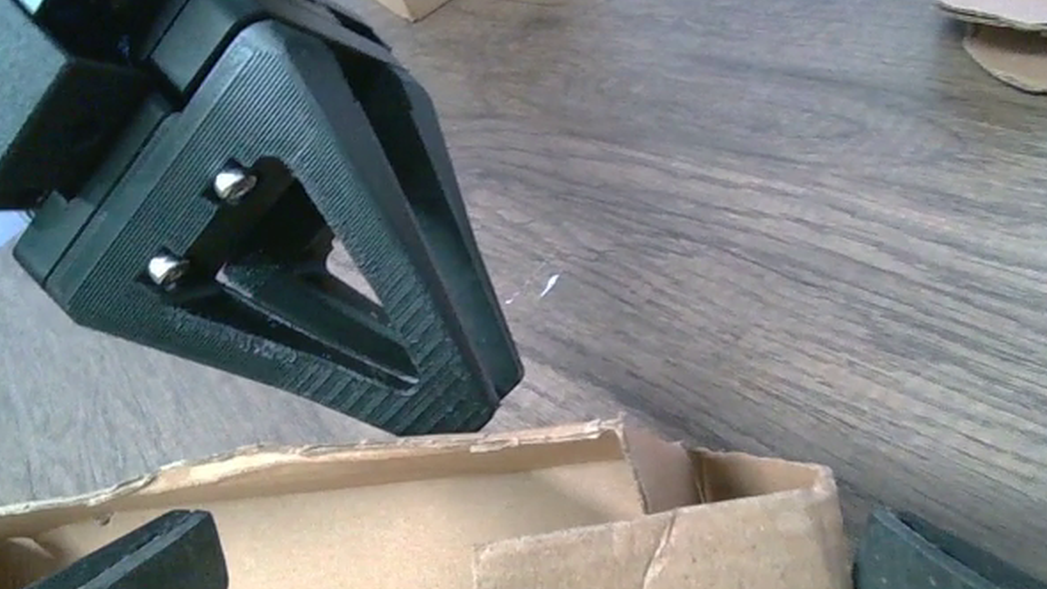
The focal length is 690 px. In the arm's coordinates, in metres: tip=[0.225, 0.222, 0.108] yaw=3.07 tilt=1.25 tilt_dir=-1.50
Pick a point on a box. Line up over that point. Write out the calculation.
Box: at (598, 573)
Going straight down, the gripper lands at: (538, 553)
Error right in the picture ≈ 0.007 m
Error up in the picture ≈ -0.002 m
Picture right, in the arm's axes = (cos(yaw), sin(yaw)) = (cos(3.07), sin(3.07)) = (-0.997, 0.072)
Picture up, in the arm's axes = (-sin(yaw), cos(yaw)) = (-0.072, -0.997)
Move = error right × picture right + error up × picture up = 0.007 × (-0.997, 0.072) + (-0.002) × (-0.072, -0.997) = (-0.007, 0.002) m
Target = tip + move = (0.225, 0.222) + (-0.007, 0.002) = (0.218, 0.224) m
Length of the move = √((-0.007)² + 0.002²) = 0.007 m
Lined up before moving (within 0.02 m)? 0.007 < 0.02, so yes
